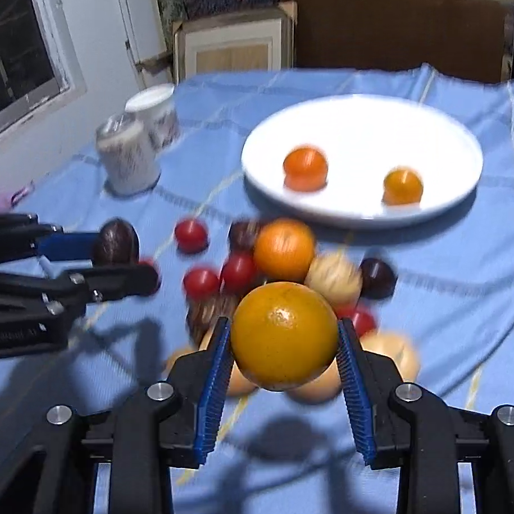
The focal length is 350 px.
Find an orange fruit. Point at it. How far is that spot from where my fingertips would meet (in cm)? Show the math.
Where the fingertips would meet: at (289, 335), depth ≈ 12.9 cm
Orange fruit: at (283, 335), depth ≈ 10.1 cm
Ahead = object depth - fingertip depth = 10.1 - 12.9 = -2.8 cm
Right of the fingertips ≈ -0.2 cm
Down from the fingertips ≈ -0.8 cm
Straight-line distance = sqrt(ahead^2 + right^2 + down^2) = sqrt((-2.8)^2 + (-0.2)^2 + (-0.8)^2) = 2.9 cm
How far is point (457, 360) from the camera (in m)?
0.189
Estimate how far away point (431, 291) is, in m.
0.244
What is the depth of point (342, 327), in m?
0.109
